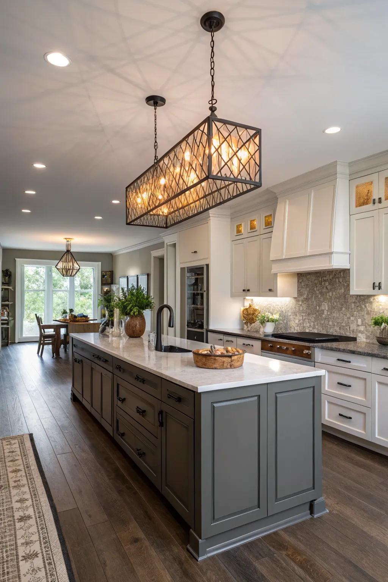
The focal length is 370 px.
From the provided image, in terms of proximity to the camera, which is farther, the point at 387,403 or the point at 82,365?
the point at 82,365

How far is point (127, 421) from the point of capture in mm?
2984

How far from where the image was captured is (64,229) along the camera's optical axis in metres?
7.69

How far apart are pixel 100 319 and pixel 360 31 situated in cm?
1010

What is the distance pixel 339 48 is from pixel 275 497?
8.39 feet

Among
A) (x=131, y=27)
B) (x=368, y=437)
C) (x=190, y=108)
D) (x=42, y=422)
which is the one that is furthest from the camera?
(x=42, y=422)

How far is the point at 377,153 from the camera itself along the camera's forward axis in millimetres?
3547

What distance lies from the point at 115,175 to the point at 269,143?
71.6 inches

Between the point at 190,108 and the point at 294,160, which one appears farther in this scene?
the point at 294,160

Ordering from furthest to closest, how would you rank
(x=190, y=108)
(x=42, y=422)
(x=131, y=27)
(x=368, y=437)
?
1. (x=42, y=422)
2. (x=368, y=437)
3. (x=190, y=108)
4. (x=131, y=27)

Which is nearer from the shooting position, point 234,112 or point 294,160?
point 234,112

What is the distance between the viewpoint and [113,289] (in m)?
11.9

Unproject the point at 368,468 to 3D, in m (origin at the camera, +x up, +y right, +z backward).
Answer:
(-1.43, 1.40, -3.01)

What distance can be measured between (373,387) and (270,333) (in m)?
1.79

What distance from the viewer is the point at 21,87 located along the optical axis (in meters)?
2.47

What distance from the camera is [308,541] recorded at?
2.07 metres

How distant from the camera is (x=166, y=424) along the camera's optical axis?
2299 mm

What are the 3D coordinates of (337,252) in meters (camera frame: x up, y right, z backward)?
(0.39, 1.46, -3.82)

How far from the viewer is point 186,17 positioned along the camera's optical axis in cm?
184

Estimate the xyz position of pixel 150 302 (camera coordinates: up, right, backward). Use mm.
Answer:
(-125, -482, -4195)

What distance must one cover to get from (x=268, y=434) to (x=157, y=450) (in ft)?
2.53

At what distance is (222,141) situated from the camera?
2020 millimetres

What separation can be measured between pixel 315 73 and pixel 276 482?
2.46 m
